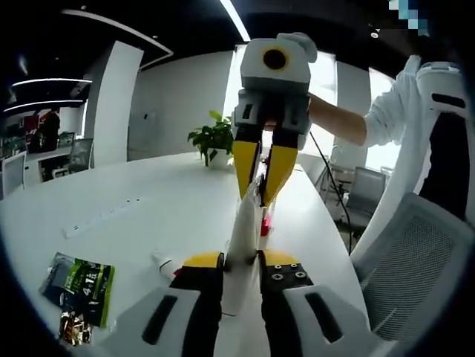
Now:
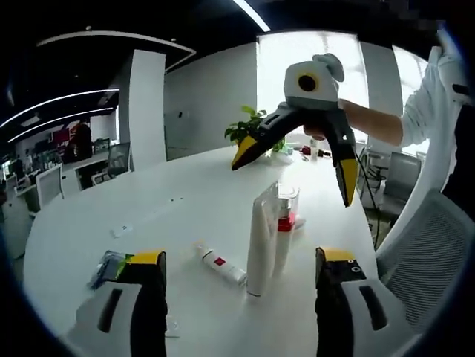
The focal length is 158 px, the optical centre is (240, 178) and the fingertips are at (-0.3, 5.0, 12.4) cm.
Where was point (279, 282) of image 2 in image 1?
[247, 298]
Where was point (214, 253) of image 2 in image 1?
[172, 263]
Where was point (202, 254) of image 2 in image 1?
[160, 264]
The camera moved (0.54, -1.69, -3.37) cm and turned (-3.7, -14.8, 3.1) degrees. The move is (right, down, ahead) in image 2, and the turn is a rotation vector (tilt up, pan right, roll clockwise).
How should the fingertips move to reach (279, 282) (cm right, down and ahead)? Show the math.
In image 1: (247, 298)
Lens distortion: too large to triangulate
Depth by eye: about 21.8 cm
Right of the camera: about 6.5 cm
Down from the camera: about 17.4 cm
From the fingertips = (right, down, depth) - fingertips = (6.5, 17.4, 21.8) - (-0.3, 5.0, 12.4) = (6.8, 12.4, 9.4) cm
Between the fingers? no
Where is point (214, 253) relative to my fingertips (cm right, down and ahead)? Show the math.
In image 1: (172, 263)
Lens distortion: too large to triangulate
Depth by eye: about 25.6 cm
Right of the camera: about -4.8 cm
Down from the camera: about 13.4 cm
From the fingertips = (right, down, depth) - fingertips = (-4.8, 13.4, 25.6) - (-0.3, 5.0, 12.4) = (-4.5, 8.4, 13.2) cm
Between the fingers? no
